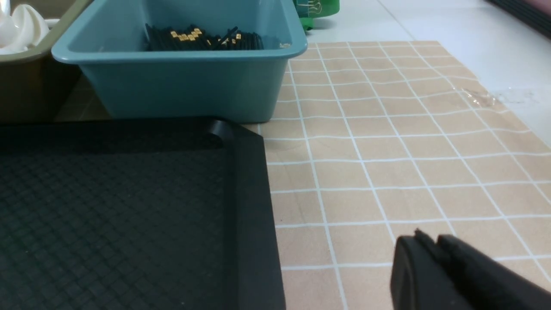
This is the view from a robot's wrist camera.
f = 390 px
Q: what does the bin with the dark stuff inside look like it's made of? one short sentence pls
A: It looks like it's made of plastic.
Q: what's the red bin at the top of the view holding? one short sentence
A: The bin is teal, not red, and it has some dark stuff in it.
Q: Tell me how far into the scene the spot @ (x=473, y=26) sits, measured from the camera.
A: 25.1 in
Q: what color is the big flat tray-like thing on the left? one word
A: Black
